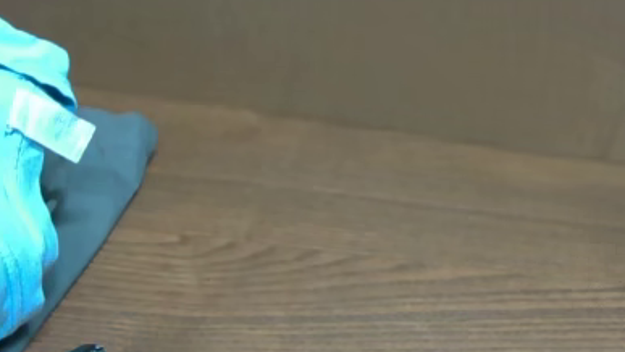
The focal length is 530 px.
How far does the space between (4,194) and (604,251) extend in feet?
1.501

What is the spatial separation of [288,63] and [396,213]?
0.222m

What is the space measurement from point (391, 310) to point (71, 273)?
0.208 metres

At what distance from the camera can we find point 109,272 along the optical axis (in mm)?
358

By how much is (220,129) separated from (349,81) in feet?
0.497

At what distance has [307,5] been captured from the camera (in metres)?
0.550

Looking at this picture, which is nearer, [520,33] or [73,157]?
[73,157]

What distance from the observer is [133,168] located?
44.0 cm

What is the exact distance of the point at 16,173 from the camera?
30.7 cm

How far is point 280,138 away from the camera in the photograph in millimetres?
565

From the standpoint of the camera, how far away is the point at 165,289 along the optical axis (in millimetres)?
348

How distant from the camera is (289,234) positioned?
41.6cm

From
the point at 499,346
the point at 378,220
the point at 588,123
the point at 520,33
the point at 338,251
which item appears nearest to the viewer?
the point at 499,346

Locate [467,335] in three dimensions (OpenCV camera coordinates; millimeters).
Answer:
(104, 107, 340)

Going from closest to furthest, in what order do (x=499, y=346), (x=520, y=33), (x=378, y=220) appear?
1. (x=499, y=346)
2. (x=378, y=220)
3. (x=520, y=33)

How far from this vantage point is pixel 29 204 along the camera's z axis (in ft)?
0.996

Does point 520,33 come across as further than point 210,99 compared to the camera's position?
No

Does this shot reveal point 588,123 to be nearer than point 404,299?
No

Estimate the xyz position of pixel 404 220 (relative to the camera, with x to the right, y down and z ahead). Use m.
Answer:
(0.081, 0.039, 0.455)

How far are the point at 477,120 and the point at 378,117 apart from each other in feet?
0.385

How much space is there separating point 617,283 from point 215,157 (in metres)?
0.374

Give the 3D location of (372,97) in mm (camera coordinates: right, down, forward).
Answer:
(69, -89, 599)

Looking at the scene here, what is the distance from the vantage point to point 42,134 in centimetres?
32.4
